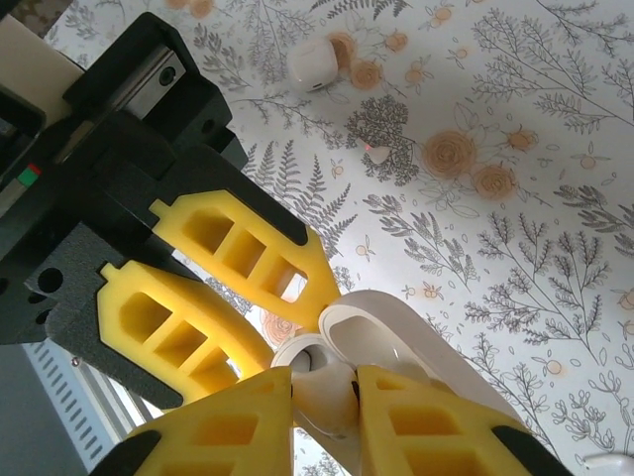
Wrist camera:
**Which side should I shove the open lid at (416, 347) from, left or right, so it slides out of the frame across the more distant side edge?
a. left b. right**
b. right

**To reach the open lid at (416, 347) from the image centre, should the gripper move away from or towards the image's left edge?
a. towards b. away from**
b. away from

